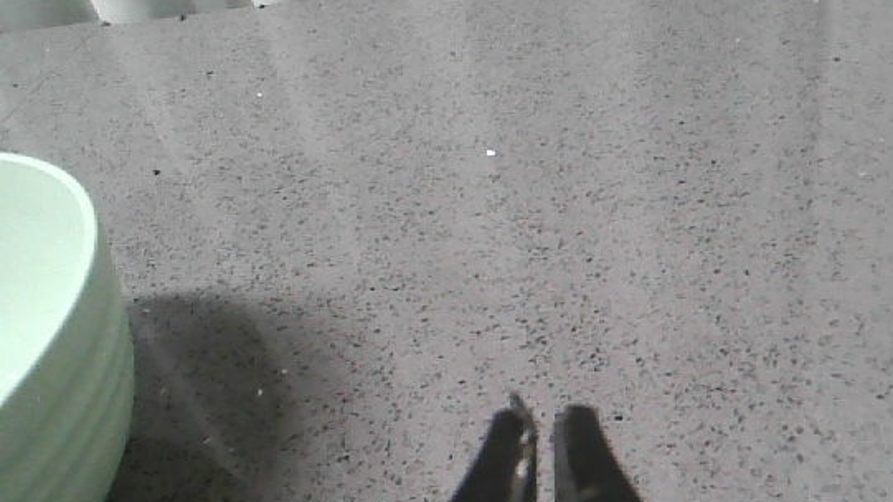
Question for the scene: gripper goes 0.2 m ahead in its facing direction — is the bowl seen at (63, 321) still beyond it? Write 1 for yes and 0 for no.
0
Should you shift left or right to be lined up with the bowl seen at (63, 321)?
left
